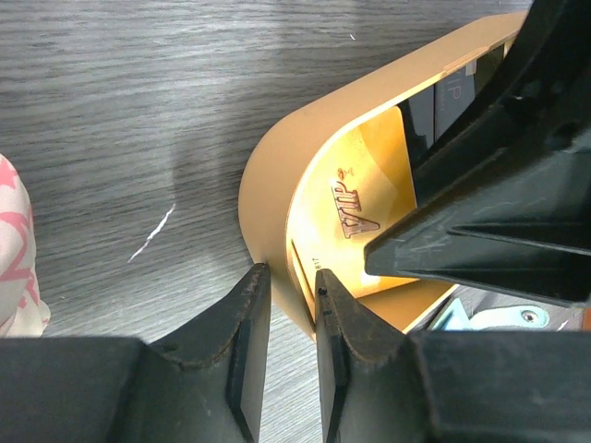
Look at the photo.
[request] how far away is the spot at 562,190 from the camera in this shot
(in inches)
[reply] 5.1 in, roughly.
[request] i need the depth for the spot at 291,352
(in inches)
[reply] Maybe 7.9 in.
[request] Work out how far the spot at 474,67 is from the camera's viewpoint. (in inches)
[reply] About 8.0 in from the camera.
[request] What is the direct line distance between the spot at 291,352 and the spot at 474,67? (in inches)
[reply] Just about 6.8 in.
